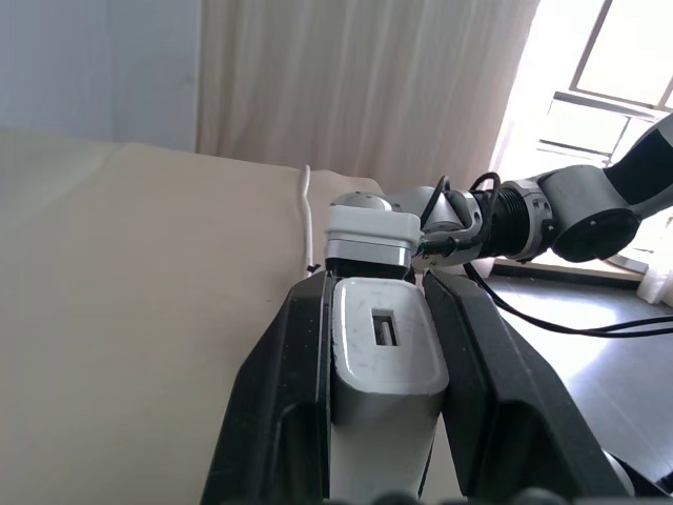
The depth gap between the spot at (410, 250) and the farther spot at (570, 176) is 6 inches.
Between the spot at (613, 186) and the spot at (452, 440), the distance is 12 inches.
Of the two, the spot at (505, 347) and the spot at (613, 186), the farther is the spot at (613, 186).
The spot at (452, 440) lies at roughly 3 inches from the camera.
